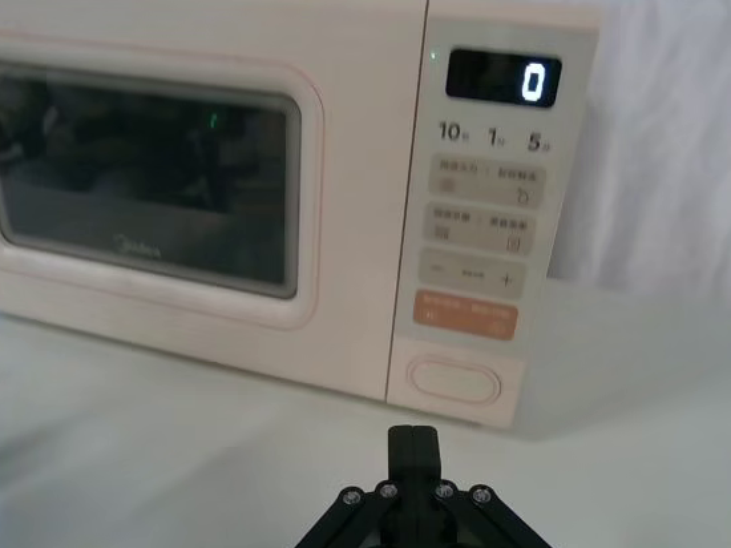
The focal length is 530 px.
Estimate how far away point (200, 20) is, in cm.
27.2
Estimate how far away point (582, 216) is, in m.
0.622
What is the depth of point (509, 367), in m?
0.309
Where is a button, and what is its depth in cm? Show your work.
Position in the image: (464, 382)
Edge pixels: (408, 371), (500, 390)
Size in pixels = √((500 - 408)² + (390 - 371)²) = 94 px
Physical size ≈ 5.7 cm
Depth = focal length · physical size / size in pixels = 530 · 5.7 / 94 = 32.1 cm
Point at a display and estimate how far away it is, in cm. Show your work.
Position in the image: (515, 79)
Edge pixels: (448, 70), (558, 84)
Size in pixels = √((558 - 448)² + (84 - 70)²) = 111 px
Physical size ≈ 5.3 cm
Depth = focal length · physical size / size in pixels = 530 · 5.3 / 111 = 25.3 cm
